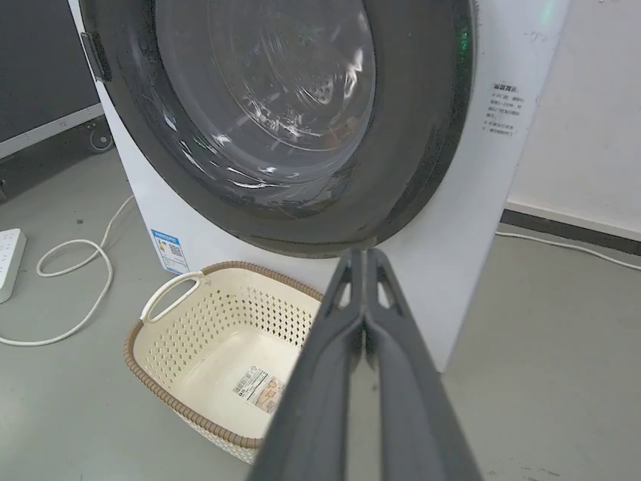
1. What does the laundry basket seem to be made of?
Cream-colored plastic
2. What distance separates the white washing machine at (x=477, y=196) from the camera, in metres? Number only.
0.393
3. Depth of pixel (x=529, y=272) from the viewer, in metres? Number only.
0.823
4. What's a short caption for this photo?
Robot gripper facing a front-loading washer and basket
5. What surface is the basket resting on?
A smooth gray floor
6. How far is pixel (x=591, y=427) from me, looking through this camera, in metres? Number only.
0.547
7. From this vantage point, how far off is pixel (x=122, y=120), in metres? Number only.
0.549
